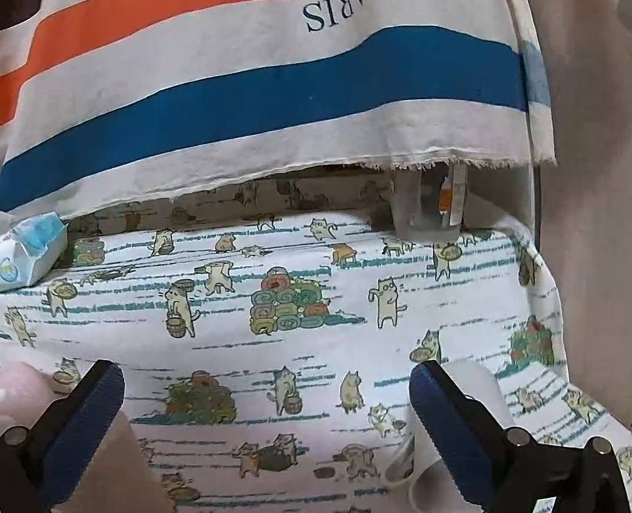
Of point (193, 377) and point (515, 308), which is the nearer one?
point (193, 377)

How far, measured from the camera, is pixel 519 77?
0.255m

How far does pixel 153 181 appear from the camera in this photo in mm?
316

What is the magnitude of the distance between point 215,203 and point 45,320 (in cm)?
25.8

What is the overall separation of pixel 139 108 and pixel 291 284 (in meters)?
0.234

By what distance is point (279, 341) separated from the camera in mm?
319

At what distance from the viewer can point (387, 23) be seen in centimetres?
23.3

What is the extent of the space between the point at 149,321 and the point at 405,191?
274mm

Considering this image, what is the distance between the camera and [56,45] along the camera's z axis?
0.764 ft

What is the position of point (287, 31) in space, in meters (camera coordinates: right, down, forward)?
(-0.021, -0.226, 0.291)

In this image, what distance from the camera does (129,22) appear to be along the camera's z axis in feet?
0.827

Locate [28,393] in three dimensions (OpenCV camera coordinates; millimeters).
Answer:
(-260, 129, 215)

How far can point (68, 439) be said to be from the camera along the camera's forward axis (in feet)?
0.199

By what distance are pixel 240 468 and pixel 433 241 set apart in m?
0.277

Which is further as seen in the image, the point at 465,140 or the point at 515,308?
the point at 515,308

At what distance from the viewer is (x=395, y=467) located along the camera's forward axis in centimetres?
23.7

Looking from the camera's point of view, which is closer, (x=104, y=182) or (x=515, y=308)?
(x=104, y=182)

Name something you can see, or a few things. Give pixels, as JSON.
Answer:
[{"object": "wooden panel", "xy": [615, 199]}]
